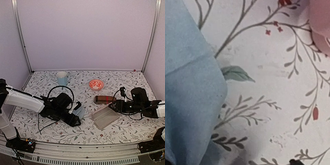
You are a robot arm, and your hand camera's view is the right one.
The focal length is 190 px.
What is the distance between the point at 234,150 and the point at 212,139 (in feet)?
0.052

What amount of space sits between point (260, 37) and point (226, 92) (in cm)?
4.3

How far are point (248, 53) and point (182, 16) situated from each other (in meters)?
0.045

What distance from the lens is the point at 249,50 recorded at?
117mm

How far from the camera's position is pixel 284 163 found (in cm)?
13.0

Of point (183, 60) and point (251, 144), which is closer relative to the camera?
point (183, 60)

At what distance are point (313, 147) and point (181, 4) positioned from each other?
0.460ft

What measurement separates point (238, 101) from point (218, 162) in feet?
0.128

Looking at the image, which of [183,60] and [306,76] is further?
[306,76]

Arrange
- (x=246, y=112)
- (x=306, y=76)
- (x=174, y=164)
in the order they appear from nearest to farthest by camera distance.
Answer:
1. (x=174, y=164)
2. (x=246, y=112)
3. (x=306, y=76)

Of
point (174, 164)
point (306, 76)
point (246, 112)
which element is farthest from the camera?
point (306, 76)

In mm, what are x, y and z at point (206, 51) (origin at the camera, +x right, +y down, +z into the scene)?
(-22, -16, 100)

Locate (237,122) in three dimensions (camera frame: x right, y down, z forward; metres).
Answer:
(-0.006, 0.024, 0.113)

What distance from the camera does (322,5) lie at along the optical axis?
0.345 feet

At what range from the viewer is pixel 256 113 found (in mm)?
119

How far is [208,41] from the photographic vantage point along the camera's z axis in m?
0.105

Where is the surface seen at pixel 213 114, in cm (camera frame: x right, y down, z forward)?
(-1.8, 1.7, 9.8)

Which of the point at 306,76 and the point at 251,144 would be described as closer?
the point at 251,144

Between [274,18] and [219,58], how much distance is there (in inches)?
1.93

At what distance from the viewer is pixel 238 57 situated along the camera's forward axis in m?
0.113

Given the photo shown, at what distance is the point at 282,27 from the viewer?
12.8 centimetres

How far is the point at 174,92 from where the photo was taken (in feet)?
0.300

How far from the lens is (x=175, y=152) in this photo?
9.1 centimetres
